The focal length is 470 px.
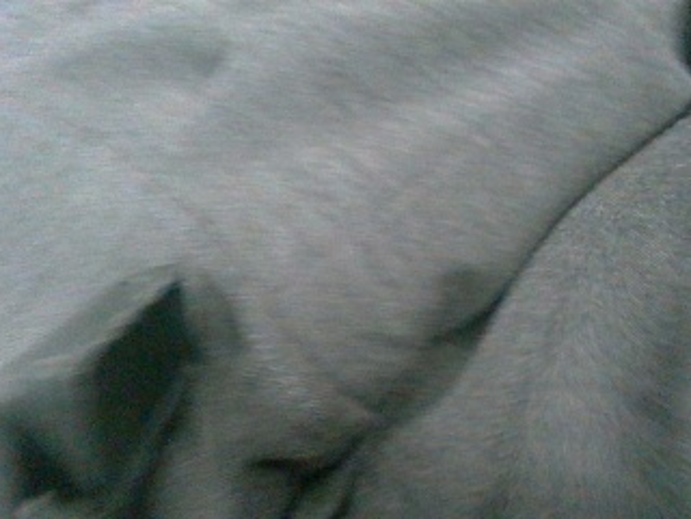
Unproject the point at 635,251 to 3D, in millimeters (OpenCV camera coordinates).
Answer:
(55, -1, 88)

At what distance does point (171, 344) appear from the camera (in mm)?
87

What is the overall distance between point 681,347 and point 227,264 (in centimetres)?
8.9

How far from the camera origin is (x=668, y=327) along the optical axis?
7.6 cm

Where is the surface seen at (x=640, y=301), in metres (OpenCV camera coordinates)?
(0.052, 0.007, 0.082)

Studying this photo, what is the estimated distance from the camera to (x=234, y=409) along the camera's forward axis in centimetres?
9.2

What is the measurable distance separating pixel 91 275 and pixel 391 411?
0.291 ft

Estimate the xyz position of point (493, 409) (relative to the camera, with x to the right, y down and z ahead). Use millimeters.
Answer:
(27, 27, 83)

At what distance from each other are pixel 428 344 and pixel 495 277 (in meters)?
0.020

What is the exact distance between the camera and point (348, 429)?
92mm

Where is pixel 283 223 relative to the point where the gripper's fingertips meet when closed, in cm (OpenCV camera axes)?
(-2.6, -1.5, 0.2)

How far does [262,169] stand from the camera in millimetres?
127

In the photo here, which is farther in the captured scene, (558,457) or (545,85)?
(545,85)

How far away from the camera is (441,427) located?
0.086 meters

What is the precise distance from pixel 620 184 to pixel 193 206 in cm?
10.2

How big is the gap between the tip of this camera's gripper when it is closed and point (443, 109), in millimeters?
50

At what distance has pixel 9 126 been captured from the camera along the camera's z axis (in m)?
0.172

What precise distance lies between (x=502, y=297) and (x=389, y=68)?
0.073 metres

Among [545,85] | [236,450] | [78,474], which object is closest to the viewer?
[78,474]

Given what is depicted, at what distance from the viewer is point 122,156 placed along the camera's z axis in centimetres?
15.0

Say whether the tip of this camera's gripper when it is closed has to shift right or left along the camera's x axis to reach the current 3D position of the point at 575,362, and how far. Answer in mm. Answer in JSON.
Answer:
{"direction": "right", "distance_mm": 30}

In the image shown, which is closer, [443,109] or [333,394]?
[333,394]

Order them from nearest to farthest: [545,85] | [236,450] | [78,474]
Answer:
[78,474] < [236,450] < [545,85]

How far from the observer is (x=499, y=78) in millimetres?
122

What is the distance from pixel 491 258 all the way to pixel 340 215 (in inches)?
1.43

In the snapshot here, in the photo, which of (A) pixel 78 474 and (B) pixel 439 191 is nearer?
(A) pixel 78 474

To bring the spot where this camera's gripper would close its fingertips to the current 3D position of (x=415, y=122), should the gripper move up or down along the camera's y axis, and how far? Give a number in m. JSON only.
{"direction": "up", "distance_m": 0.043}
